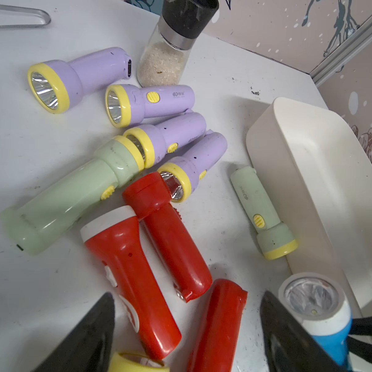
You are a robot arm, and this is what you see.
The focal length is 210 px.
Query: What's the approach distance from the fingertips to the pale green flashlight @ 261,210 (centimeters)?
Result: About 17.1 cm.
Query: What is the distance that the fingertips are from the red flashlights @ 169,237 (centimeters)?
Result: roughly 10.8 cm
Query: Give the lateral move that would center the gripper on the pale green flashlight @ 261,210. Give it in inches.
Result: Something like 3.9 in right.
